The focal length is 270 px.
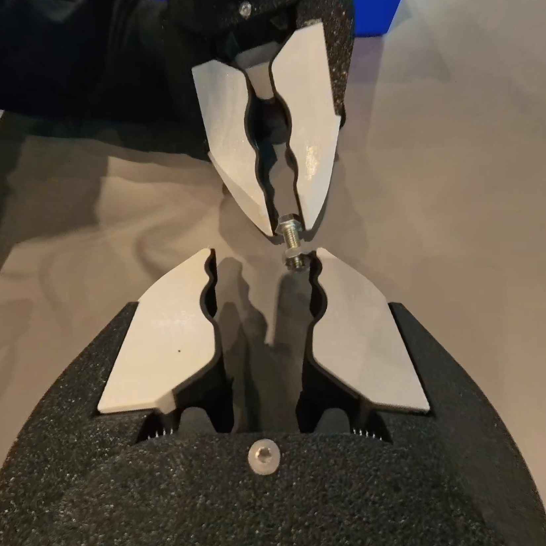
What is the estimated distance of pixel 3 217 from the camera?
0.594 ft

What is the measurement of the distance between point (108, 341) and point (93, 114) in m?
0.232

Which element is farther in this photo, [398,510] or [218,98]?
[218,98]

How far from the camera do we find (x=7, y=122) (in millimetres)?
222

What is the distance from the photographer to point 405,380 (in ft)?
0.219

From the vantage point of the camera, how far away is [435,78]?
0.256m

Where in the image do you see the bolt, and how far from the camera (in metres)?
[292,235], 0.140 metres

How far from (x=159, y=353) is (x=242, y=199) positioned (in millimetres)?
97

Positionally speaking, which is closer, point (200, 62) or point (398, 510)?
point (398, 510)

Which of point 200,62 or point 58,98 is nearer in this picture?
point 200,62

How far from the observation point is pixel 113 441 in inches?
2.08

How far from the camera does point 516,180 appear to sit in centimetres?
20.5

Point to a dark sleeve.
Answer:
(67, 52)

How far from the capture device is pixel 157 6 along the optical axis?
0.176 metres

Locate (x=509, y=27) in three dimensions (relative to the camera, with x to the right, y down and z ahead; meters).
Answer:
(0.250, -0.261, 0.294)

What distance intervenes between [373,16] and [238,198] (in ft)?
0.861

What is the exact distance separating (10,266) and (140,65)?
163 mm

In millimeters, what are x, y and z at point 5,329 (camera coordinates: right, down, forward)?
(-156, 33, 150)

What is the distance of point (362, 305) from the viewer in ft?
0.298
